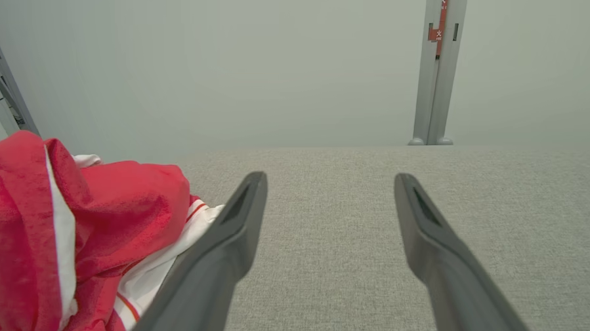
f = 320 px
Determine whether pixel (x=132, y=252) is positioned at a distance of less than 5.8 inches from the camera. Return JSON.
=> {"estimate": false}
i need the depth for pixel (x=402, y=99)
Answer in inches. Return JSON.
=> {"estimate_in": 28.1}
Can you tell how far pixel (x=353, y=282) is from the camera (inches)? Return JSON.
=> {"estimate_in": 9.9}
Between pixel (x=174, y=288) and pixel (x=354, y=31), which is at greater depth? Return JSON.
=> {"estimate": "pixel (x=354, y=31)"}
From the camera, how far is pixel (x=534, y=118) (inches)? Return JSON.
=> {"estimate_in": 27.2}
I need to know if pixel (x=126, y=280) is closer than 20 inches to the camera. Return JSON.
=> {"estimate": true}
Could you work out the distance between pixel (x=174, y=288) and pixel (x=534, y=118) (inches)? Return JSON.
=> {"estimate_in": 33.9}
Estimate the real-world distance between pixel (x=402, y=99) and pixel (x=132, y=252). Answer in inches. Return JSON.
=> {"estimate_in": 24.7}
